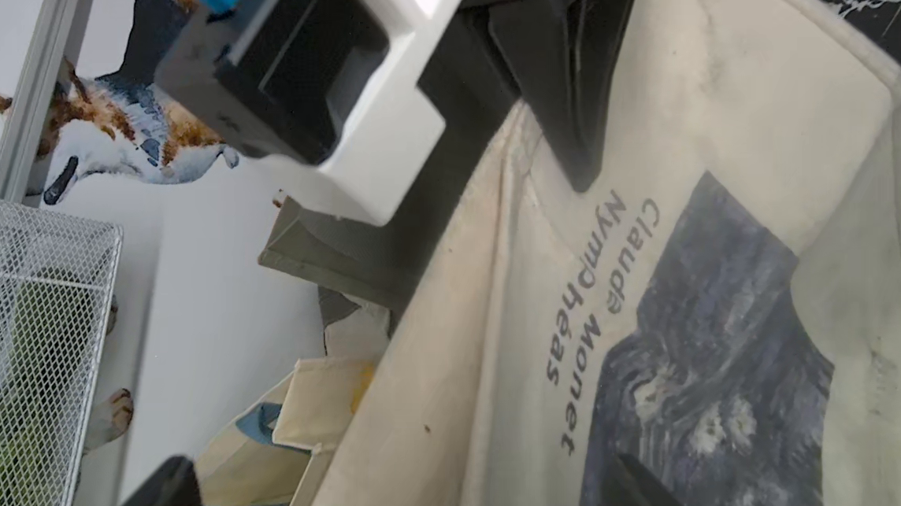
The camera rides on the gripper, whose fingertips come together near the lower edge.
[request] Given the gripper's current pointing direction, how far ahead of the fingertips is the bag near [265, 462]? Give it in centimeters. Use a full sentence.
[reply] The along-axis distance from the fingertips to the bag near [265, 462] works out to 25.9cm.
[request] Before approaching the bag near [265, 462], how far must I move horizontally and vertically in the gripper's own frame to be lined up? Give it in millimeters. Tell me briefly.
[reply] Go 126mm to the left and 339mm down.
